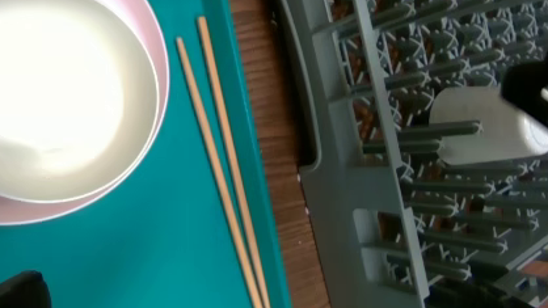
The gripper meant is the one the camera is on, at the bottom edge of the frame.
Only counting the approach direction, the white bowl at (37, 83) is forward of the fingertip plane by 7.2 inches.
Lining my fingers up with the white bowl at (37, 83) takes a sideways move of 5.3 inches left.
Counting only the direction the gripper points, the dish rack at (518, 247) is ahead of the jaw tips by 9.9 inches.
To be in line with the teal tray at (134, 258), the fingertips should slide 3.2 inches left.
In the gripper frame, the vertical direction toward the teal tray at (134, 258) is down.
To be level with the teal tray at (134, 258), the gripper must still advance 6.2 inches.
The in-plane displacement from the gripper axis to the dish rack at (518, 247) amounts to 10.0 inches right and 7.7 inches down.
